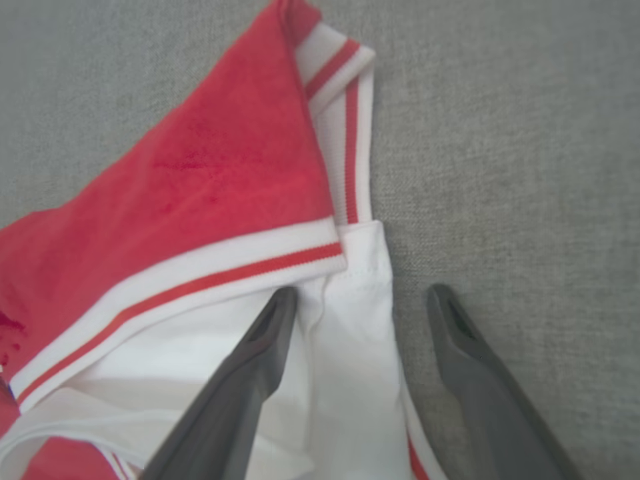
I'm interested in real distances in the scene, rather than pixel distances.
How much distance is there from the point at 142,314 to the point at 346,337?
2.64 inches

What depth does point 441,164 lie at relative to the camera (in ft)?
0.28

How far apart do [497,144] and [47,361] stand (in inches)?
6.92

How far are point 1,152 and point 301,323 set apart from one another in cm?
27.4

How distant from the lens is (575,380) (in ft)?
0.22

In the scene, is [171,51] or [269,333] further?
[171,51]

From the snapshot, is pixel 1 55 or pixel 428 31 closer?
pixel 428 31

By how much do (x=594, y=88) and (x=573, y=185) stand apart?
2.3 cm

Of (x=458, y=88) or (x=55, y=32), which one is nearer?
(x=458, y=88)

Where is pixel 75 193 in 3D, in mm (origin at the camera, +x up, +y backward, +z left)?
(23, -174, 121)

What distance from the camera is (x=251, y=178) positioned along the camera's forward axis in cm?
10.0

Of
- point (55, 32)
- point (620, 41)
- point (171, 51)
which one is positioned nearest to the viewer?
point (620, 41)

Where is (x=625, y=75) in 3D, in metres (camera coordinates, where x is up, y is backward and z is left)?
(0.037, -0.064, -0.068)

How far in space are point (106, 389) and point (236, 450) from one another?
0.283 feet

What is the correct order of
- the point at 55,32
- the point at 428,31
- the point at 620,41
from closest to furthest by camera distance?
the point at 620,41, the point at 428,31, the point at 55,32

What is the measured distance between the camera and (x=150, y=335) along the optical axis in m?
0.12

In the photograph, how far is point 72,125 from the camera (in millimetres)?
185

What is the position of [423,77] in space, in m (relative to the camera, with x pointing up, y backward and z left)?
(0.045, -0.088, -0.029)

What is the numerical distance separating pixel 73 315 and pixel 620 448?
168 mm

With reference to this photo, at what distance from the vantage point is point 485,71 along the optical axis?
8.0cm

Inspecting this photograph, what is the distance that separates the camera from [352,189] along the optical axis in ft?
0.30

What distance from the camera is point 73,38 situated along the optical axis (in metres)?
0.20

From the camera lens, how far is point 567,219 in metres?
0.07
